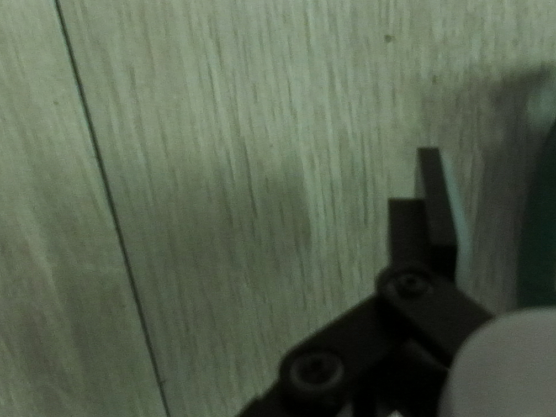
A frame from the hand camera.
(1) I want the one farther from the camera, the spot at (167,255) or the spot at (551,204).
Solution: the spot at (167,255)
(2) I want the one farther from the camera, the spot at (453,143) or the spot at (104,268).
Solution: the spot at (104,268)
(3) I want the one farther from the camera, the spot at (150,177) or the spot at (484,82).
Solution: the spot at (150,177)
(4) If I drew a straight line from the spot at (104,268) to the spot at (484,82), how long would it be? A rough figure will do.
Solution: around 135 millimeters
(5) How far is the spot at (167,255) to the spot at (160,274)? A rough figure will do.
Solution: around 8 millimeters
